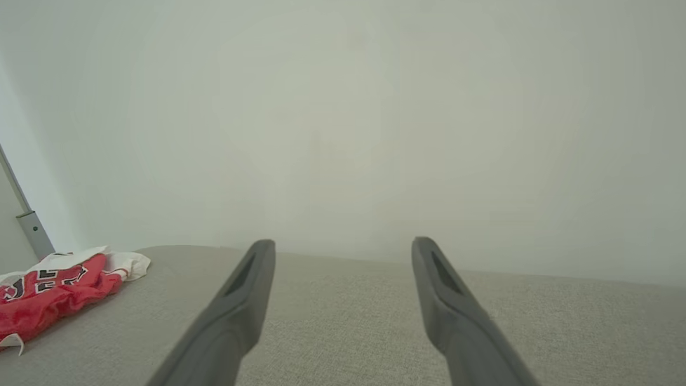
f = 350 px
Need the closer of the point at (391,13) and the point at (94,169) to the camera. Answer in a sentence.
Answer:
Weighing the point at (391,13) against the point at (94,169) for camera distance, the nearer is the point at (391,13).
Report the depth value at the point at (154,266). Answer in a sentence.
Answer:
The image puts the point at (154,266) at a depth of 47.8 cm.
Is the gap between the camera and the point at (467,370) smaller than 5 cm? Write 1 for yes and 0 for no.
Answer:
0
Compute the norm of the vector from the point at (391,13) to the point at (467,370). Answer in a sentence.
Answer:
The estimated distance from the point at (467,370) to the point at (391,13) is 47.9 cm.
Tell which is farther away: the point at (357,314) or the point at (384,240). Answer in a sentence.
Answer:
Comparing how far the point at (357,314) and the point at (384,240) are from the camera, the farther is the point at (384,240).
